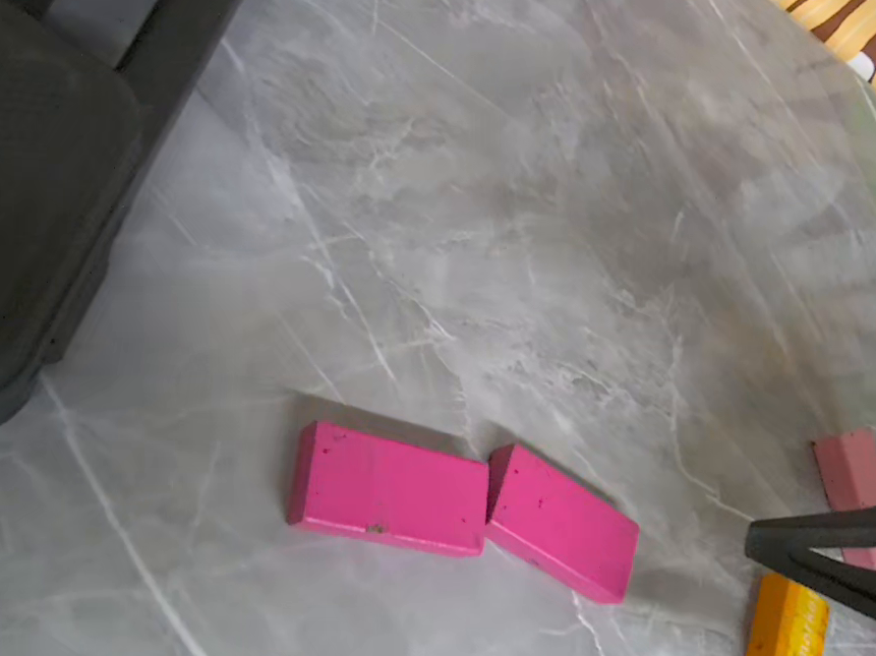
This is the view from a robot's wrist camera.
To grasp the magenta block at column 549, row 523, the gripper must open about 0.032 m.
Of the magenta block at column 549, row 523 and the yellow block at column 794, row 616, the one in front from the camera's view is the magenta block.
